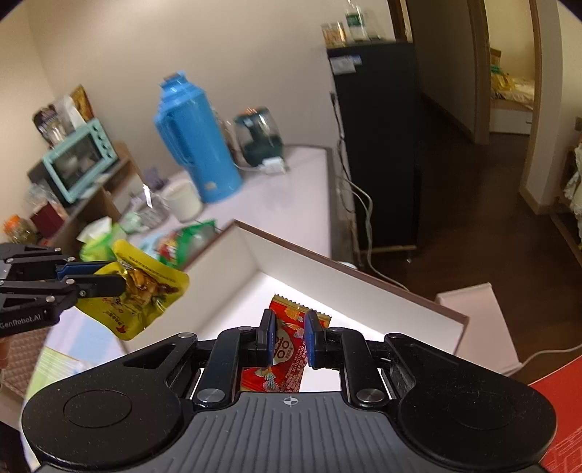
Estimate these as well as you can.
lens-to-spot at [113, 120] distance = 1.166 meters
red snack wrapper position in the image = [287, 346]
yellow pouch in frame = yes
